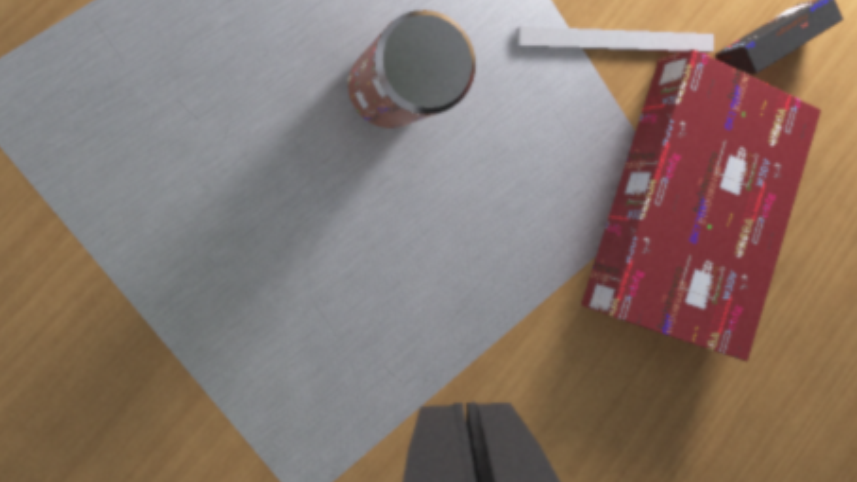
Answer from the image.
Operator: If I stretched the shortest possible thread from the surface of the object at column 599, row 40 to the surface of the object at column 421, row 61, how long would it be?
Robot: ~8 cm
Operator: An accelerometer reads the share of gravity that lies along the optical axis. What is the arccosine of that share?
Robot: ~16 degrees
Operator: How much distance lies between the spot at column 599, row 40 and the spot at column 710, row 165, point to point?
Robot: ~14 cm
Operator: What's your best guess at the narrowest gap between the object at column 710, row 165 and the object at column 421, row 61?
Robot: ~19 cm
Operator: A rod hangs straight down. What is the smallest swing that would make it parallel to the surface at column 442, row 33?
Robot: ~89 degrees
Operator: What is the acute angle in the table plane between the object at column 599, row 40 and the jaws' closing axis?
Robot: ~1 degree
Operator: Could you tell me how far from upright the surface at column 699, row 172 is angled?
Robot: ~90 degrees
